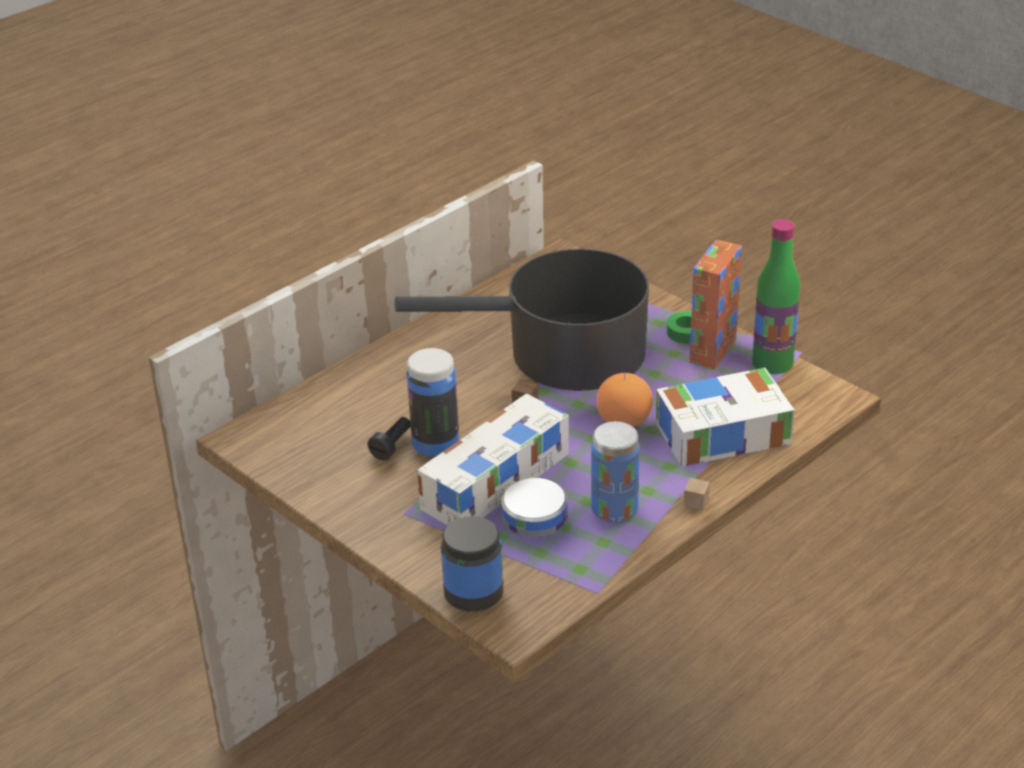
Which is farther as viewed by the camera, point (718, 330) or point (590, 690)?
point (590, 690)

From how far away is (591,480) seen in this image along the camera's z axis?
7.319 feet

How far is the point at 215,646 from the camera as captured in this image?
269.8cm

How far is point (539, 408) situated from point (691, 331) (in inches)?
11.44

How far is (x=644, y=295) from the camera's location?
2513 mm

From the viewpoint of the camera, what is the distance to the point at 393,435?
236.5cm

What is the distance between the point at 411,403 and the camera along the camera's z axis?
232.2 centimetres

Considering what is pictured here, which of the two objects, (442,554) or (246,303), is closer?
(442,554)

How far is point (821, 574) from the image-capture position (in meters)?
3.126

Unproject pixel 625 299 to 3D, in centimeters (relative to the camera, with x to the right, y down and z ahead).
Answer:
(16.8, -12.5, 257.6)

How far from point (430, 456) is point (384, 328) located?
14.69 inches

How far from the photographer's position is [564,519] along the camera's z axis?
2.233 m

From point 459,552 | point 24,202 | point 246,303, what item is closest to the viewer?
point 459,552

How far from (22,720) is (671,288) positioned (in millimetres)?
1719

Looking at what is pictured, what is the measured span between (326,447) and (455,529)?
0.359 m

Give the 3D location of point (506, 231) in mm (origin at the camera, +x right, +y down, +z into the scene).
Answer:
(-9, -244, 2787)

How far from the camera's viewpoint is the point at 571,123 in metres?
4.529

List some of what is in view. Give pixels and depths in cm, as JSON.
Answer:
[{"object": "box", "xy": [724, 417], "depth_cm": 232.0}]
